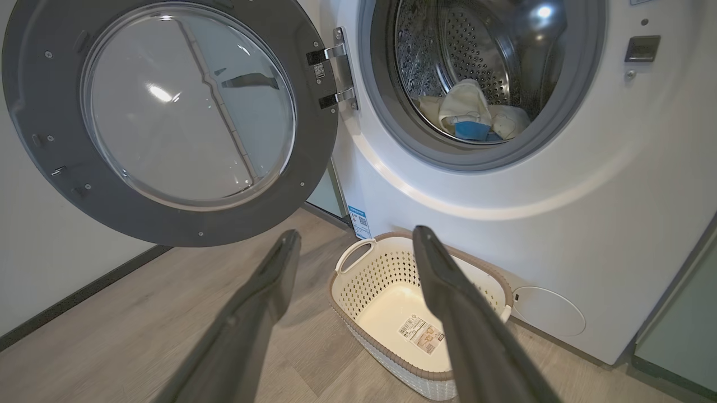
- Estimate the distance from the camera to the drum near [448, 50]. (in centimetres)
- The depth is 63.7 centimeters.
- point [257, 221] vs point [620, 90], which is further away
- Point [257, 221].
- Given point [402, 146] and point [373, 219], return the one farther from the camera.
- I think point [373, 219].
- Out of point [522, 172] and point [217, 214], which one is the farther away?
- Point [217, 214], by depth.
